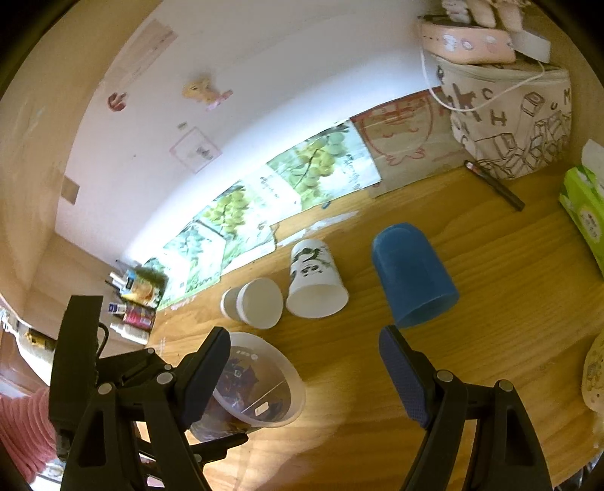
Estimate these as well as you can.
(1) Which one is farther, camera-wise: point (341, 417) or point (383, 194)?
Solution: Point (383, 194).
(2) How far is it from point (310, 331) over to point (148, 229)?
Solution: 450 millimeters.
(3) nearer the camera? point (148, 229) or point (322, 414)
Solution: Point (322, 414).
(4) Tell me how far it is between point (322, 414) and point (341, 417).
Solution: 25 millimeters.
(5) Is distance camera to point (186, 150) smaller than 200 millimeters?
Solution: No.
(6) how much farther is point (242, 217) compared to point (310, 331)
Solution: 169 millimeters.
